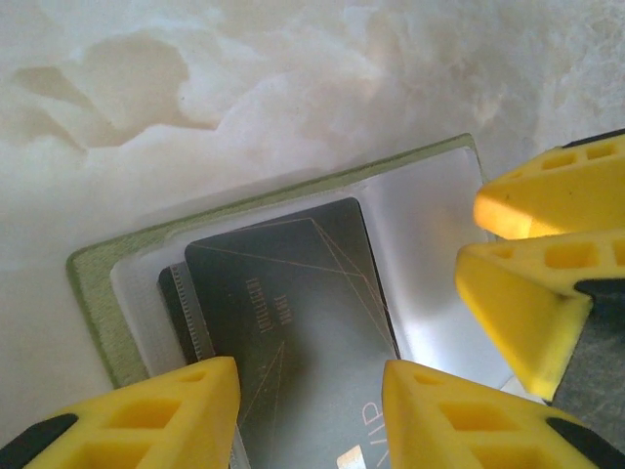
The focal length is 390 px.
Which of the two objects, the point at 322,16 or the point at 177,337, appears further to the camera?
the point at 322,16

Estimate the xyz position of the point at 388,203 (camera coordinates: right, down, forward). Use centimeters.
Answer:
(3.2, -1.3, 14.8)

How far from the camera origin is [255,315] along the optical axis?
11.1 cm

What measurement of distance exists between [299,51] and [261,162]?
0.143 feet

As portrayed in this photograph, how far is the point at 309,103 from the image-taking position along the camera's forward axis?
13.0 cm

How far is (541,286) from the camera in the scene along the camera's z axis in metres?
0.08

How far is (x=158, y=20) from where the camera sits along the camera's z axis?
0.337 feet

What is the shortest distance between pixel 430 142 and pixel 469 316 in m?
0.08

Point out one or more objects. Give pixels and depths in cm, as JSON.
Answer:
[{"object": "dark grey credit card", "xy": [283, 293], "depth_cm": 11.7}]

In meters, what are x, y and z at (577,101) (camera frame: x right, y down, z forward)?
(0.194, -0.098, 0.272)

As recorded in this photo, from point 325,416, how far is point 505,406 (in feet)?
0.22

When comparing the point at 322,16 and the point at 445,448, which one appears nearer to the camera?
the point at 445,448

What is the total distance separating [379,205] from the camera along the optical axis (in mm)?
145

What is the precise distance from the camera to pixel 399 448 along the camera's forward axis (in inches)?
3.08

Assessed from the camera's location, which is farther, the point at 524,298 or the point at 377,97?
the point at 377,97

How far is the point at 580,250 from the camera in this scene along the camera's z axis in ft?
0.30

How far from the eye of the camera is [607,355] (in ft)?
0.26

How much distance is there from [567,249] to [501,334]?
0.03 metres
